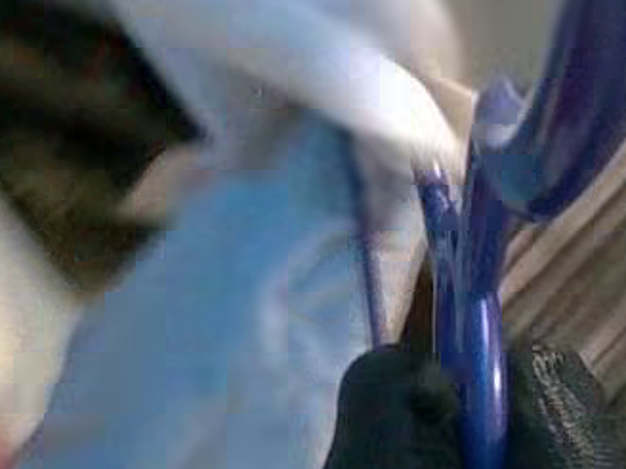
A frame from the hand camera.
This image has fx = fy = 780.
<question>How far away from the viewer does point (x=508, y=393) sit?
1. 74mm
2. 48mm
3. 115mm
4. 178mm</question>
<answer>1</answer>
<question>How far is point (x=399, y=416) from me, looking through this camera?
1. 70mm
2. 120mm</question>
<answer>1</answer>
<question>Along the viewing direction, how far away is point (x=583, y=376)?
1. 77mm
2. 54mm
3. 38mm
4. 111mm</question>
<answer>1</answer>
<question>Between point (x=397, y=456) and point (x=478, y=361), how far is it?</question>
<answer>14mm</answer>
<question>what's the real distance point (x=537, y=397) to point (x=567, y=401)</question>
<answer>3mm</answer>
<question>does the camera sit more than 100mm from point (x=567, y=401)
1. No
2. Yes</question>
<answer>1</answer>
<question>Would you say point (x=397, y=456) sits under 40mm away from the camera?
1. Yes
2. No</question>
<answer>2</answer>
